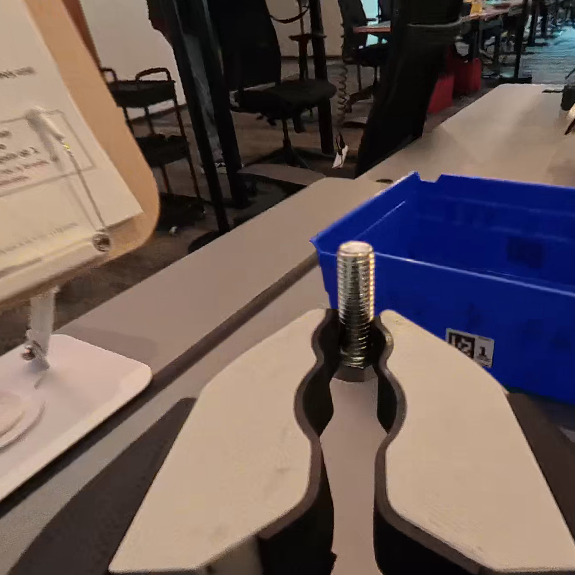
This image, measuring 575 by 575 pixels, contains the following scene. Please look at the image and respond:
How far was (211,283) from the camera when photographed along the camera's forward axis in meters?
0.59

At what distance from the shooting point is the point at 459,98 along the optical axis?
5.01 meters

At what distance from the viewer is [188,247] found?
2503mm

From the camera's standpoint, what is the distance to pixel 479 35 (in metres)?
5.12

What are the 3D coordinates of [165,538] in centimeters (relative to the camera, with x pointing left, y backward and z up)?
(1.7, -6.7, -3.7)

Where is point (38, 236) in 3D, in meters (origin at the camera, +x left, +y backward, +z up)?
(0.155, -0.337, 0.029)

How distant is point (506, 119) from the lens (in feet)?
4.24

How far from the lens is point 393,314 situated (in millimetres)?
120

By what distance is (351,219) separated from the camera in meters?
0.45

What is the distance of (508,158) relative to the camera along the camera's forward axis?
3.276ft

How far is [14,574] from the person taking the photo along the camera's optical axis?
65 millimetres

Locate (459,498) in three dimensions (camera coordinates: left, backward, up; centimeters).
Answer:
(-2.7, -6.7, -3.3)
